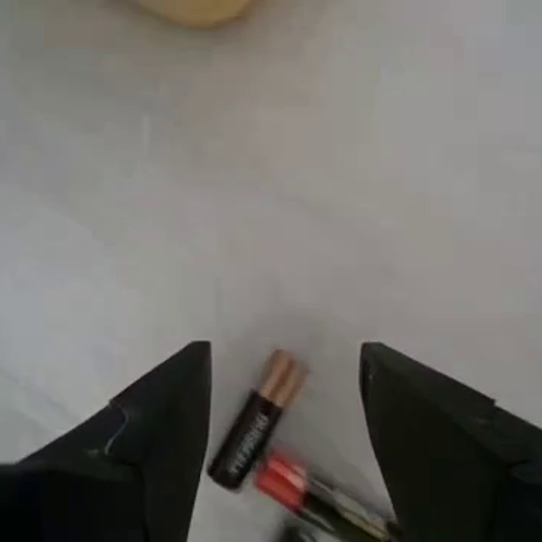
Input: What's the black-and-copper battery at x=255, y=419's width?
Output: 1.3 centimetres.
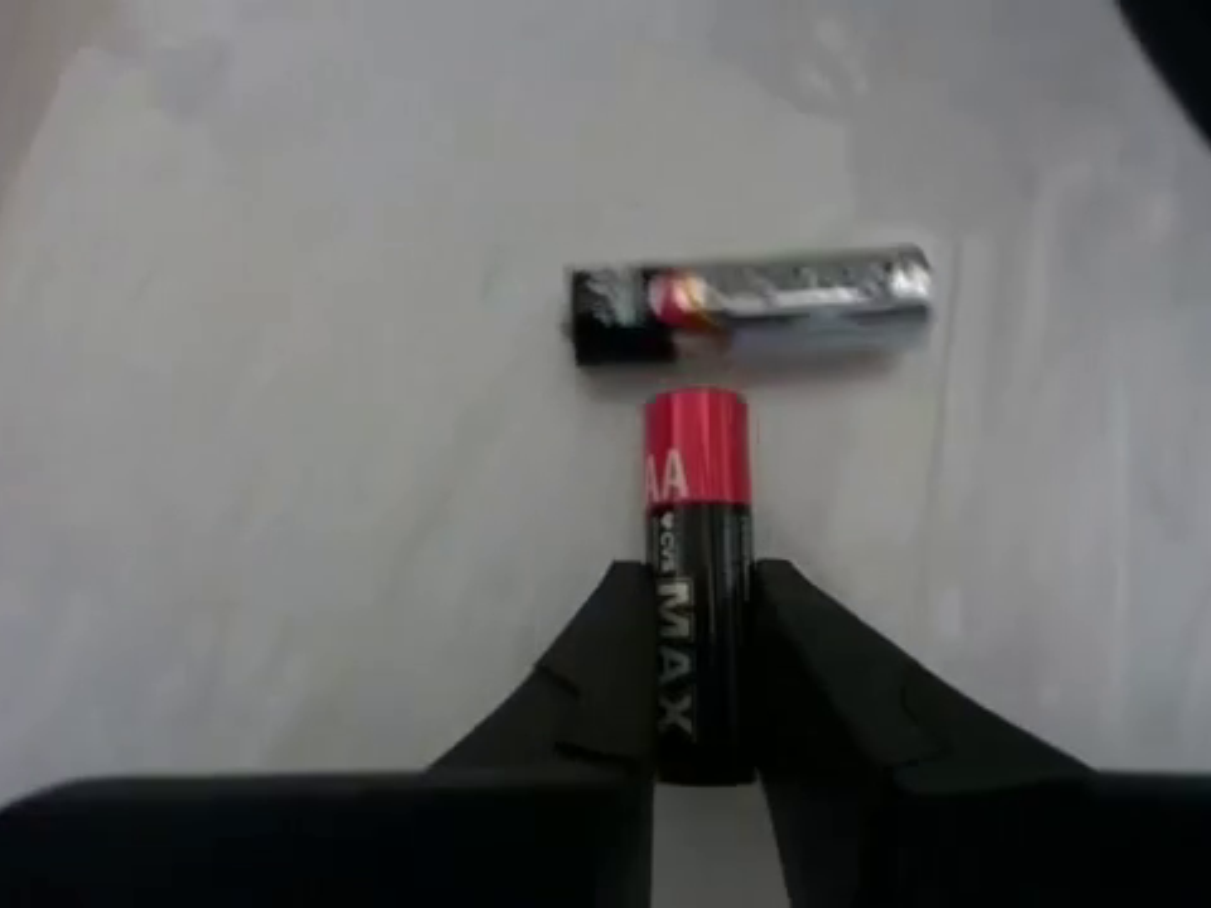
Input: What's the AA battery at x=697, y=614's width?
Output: 1.2 centimetres.
